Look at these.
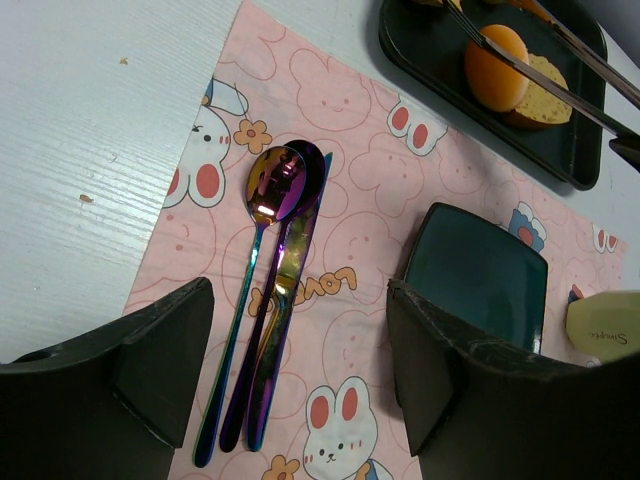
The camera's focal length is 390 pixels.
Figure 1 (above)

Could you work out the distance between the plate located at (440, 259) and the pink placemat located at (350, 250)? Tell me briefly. Estimated: 8.2 centimeters.
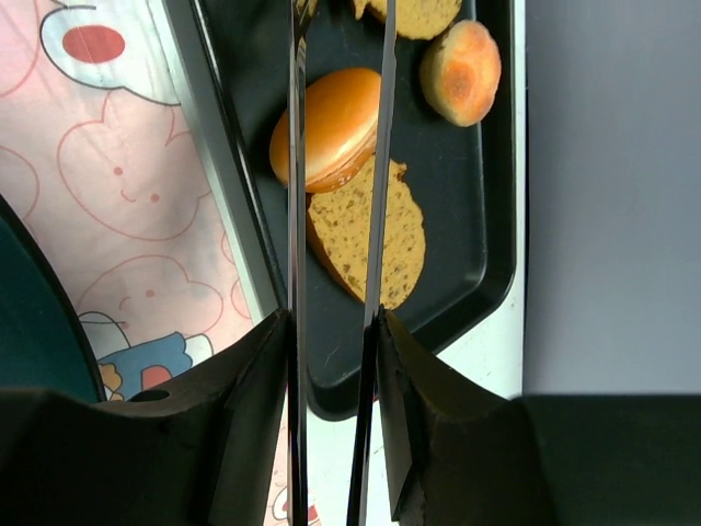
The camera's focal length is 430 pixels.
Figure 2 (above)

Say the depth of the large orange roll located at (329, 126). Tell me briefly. 21.3 centimeters from the camera.
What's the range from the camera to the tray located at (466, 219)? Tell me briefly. Estimated at 38.0 centimeters.
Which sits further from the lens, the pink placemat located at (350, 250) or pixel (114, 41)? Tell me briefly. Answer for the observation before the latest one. That would be the pink placemat located at (350, 250).
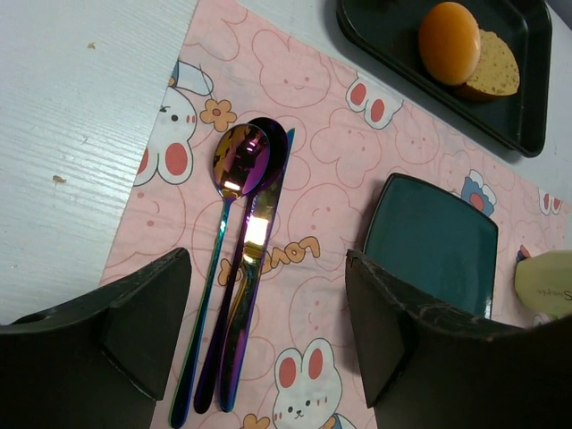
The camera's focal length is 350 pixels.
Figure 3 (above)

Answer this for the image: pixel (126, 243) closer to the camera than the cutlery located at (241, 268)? yes
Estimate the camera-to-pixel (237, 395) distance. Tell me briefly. Looks like 24.7 centimeters.
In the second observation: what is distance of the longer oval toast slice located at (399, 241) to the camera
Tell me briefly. Around 30.0 centimeters.
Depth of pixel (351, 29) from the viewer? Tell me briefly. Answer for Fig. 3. It's roughly 31.1 centimeters from the lens.
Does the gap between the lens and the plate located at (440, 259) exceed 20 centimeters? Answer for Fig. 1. yes
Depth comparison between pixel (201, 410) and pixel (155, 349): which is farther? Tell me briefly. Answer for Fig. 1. Pixel (201, 410) is deeper.
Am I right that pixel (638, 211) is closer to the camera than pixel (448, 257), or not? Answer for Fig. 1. no
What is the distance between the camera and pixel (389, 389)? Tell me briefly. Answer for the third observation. Roughly 9.0 centimeters from the viewpoint.
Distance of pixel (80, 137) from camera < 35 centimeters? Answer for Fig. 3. yes
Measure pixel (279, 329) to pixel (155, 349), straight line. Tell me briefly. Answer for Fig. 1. Best guess: 17.8 centimeters.
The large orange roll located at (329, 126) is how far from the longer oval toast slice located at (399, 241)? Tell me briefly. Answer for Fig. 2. Close to 11.0 centimeters.
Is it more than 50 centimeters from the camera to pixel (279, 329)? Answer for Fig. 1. no
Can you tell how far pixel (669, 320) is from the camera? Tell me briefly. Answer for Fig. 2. 38.6 centimeters from the camera.
